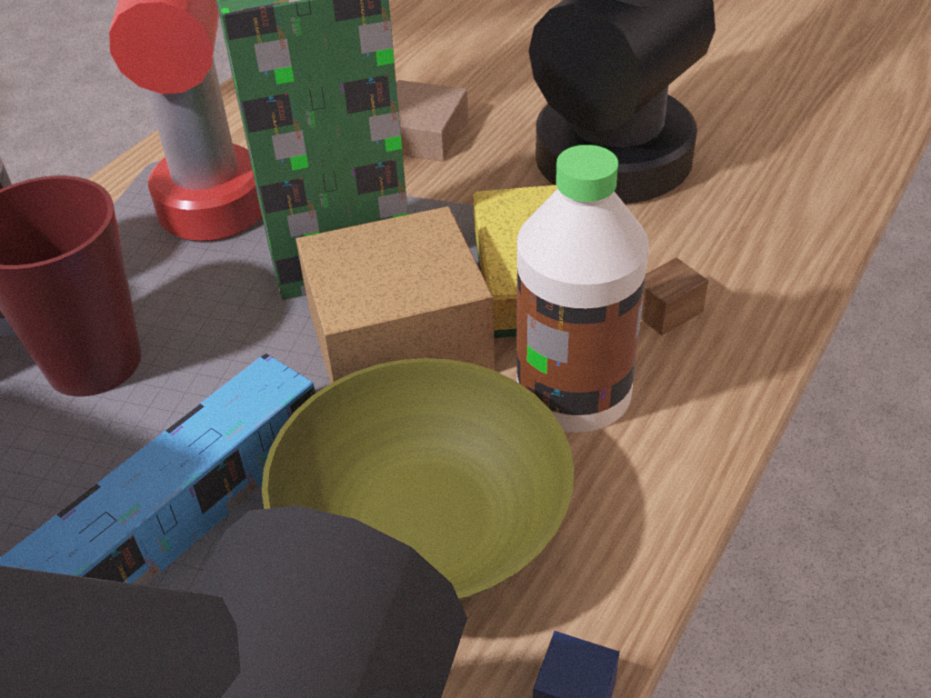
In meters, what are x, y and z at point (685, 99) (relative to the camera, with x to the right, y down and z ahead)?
(0.181, -0.206, 0.856)

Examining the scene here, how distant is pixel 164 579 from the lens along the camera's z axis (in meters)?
0.541

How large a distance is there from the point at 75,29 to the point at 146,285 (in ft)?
7.372

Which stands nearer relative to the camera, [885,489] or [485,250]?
[485,250]

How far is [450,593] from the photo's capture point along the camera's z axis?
1.231ft

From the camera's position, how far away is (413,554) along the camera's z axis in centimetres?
36.7

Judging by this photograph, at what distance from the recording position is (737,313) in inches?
26.46

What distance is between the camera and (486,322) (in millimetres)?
608

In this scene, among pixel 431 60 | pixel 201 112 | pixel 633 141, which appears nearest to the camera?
pixel 201 112

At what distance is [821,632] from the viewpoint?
4.549 feet

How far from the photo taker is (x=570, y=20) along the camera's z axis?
0.684 meters

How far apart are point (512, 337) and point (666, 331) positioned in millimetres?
98

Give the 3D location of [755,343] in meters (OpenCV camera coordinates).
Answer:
(0.182, -0.004, 0.652)

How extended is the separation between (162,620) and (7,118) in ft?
7.670

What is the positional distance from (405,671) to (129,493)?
236 millimetres

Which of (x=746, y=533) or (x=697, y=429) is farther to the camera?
(x=746, y=533)

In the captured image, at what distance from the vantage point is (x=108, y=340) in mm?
613
